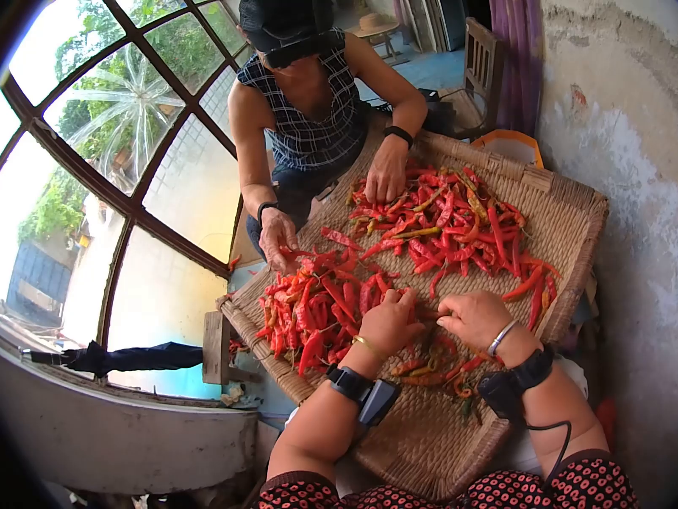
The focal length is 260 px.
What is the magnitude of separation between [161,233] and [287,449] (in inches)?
38.64

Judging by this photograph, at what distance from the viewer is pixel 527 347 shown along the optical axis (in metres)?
0.225

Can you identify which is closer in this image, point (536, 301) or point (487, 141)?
point (536, 301)

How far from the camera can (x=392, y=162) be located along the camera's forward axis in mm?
484

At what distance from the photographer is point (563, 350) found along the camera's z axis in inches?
18.52

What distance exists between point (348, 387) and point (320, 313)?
0.506ft

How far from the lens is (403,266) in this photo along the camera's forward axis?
1.627ft

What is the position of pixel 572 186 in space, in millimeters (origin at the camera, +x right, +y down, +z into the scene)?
(404, -118, 307)

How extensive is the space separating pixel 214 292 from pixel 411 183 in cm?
100.2

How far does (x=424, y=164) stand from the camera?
0.545 m

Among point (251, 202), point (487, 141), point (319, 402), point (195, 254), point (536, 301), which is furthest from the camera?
point (195, 254)

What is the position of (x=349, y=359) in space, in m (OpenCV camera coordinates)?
(0.013, 0.148, 0.346)

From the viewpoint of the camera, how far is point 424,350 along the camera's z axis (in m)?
0.416

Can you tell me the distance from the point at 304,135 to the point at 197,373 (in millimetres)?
940

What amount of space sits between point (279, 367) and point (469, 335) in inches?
13.08

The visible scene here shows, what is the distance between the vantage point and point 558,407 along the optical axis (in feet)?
0.589

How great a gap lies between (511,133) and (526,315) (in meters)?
0.574

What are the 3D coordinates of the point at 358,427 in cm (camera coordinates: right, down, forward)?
(2.1, 25.0, 31.7)

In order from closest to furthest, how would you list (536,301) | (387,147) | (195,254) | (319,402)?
(319,402) → (536,301) → (387,147) → (195,254)

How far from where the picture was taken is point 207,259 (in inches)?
44.43

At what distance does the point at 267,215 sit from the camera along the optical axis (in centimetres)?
50.2

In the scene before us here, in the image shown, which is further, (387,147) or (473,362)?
(387,147)

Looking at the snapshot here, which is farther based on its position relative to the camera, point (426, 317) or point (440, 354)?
point (426, 317)
